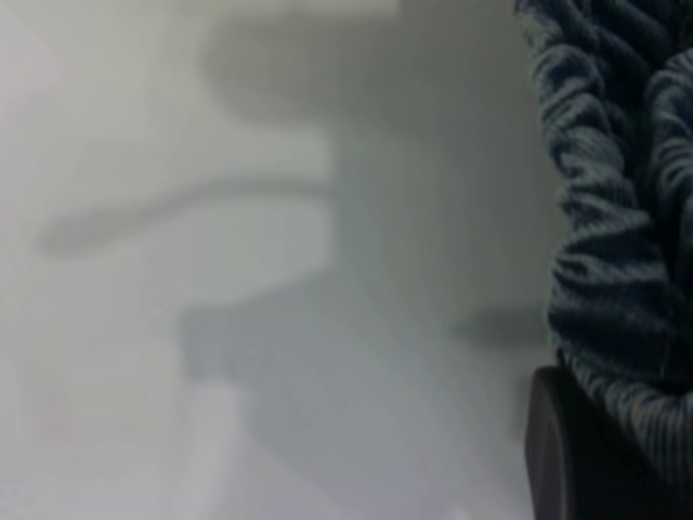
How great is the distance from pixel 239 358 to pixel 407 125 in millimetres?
72

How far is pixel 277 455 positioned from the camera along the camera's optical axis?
17.1 centimetres

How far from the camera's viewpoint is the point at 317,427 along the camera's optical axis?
171 millimetres

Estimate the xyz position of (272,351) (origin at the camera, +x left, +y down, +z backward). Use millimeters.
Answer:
(21, 21, -168)

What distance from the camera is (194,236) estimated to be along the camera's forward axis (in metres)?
0.16

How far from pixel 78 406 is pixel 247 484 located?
0.05 m

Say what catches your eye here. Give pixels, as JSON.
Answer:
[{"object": "waistband", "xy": [617, 217]}]

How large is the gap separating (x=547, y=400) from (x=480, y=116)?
0.260 feet

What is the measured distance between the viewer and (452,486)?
17.6 centimetres

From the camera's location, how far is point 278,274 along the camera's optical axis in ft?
0.55

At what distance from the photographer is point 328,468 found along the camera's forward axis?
6.79 inches

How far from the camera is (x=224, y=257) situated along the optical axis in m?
0.17

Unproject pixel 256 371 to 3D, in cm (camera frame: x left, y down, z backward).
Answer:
(2.5, 2.6, -16.8)

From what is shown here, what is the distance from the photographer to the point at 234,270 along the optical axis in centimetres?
16.5

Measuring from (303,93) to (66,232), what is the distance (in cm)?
6.6
